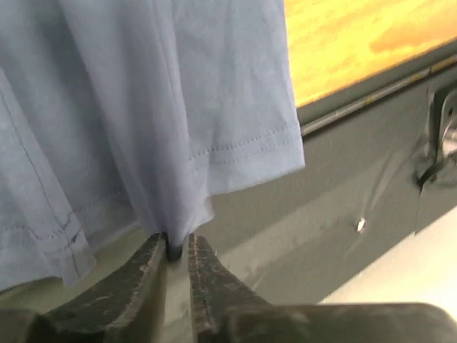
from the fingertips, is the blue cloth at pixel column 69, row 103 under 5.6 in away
Yes

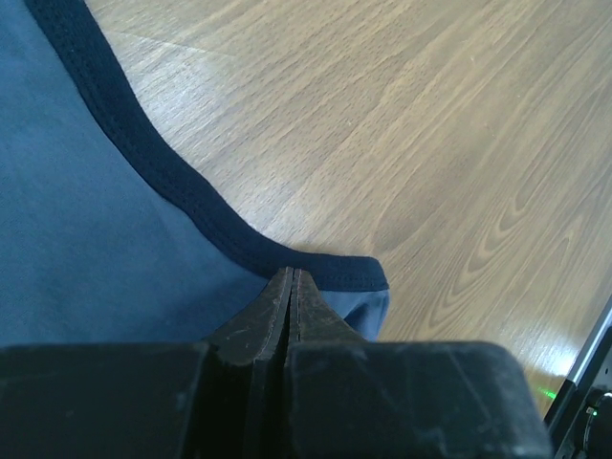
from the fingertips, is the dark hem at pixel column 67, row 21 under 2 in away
No

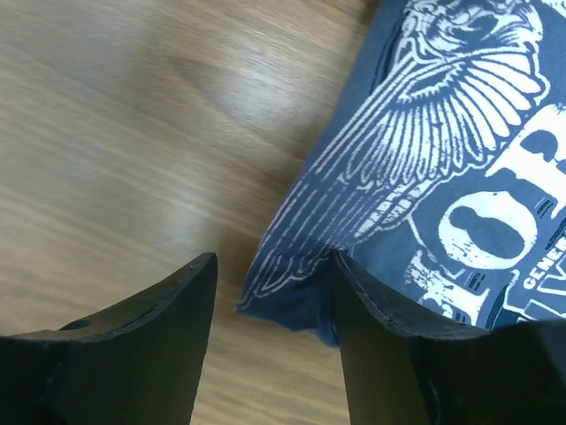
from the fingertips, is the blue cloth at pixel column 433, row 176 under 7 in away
Yes

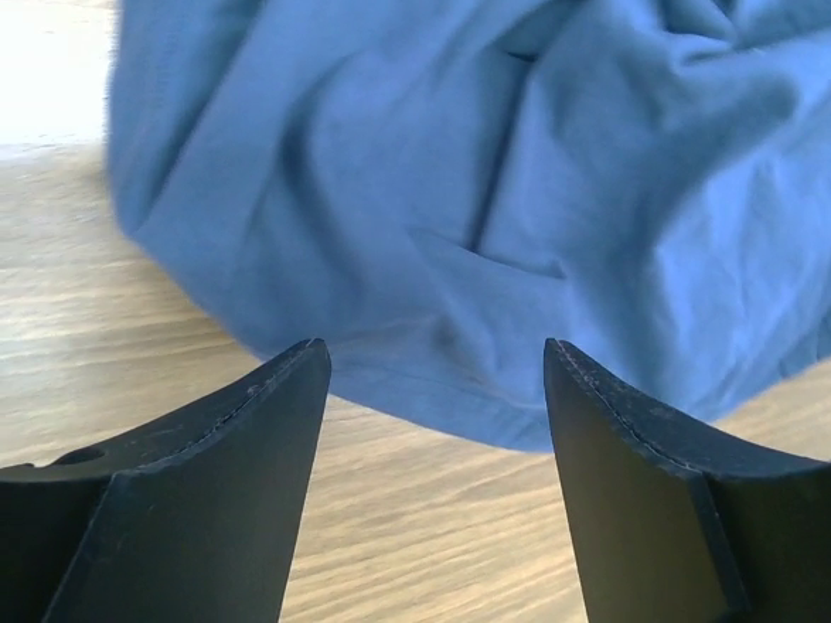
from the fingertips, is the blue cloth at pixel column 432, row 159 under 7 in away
Yes

